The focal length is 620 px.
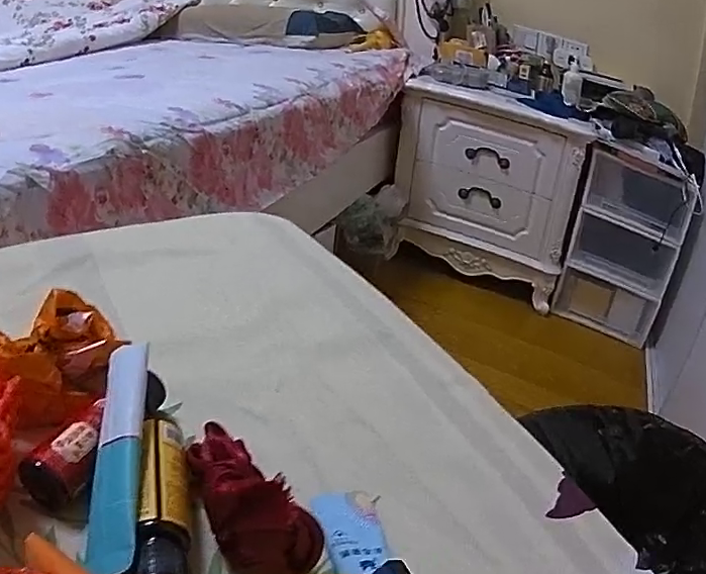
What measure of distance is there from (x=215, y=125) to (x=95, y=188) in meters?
0.278

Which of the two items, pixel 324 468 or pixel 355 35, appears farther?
pixel 355 35

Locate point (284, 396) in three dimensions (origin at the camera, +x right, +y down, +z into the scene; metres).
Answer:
(-0.030, 0.049, 0.271)

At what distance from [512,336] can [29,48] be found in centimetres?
142.1

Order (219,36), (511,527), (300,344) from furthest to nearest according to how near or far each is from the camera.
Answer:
(219,36), (300,344), (511,527)

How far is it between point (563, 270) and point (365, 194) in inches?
23.56

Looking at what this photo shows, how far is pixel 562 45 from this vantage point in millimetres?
1843

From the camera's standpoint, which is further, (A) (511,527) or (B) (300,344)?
(B) (300,344)

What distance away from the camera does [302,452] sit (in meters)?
0.242

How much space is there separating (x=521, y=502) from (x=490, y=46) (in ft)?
6.066

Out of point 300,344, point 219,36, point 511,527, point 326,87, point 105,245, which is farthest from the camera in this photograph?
point 219,36

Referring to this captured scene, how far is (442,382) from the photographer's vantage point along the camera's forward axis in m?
0.298

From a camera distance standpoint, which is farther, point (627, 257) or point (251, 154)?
point (627, 257)

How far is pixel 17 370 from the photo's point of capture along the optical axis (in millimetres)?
216

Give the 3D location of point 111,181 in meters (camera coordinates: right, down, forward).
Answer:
(-0.280, -0.135, 0.699)

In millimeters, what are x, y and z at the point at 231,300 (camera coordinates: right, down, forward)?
(-67, 7, 338)

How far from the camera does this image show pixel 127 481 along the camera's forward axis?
182 millimetres

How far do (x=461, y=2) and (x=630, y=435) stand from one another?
1765 mm

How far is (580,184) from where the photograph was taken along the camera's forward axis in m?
1.633

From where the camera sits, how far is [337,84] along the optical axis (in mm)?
1321

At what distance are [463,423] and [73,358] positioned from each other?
6.75 inches

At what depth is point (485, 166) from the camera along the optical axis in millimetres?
1664

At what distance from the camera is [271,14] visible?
174.4cm
